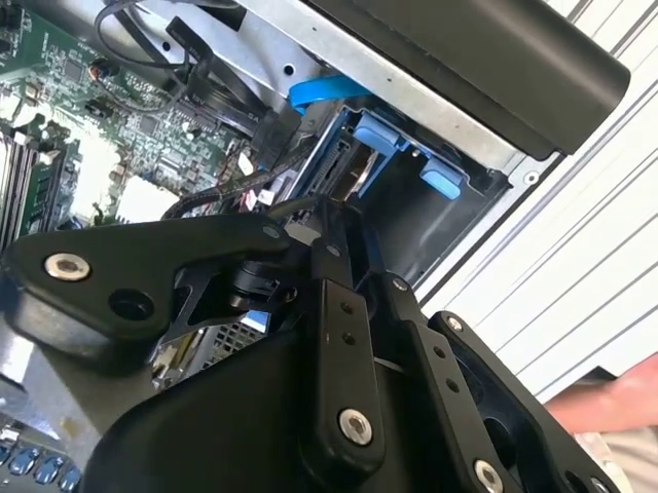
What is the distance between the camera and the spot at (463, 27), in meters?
About 0.121 m.
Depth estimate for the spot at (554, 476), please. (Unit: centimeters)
About 8.0 cm.
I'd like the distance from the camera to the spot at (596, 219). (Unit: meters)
About 0.324 m.
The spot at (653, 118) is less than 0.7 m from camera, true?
Yes.
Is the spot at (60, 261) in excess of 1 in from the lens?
Yes.
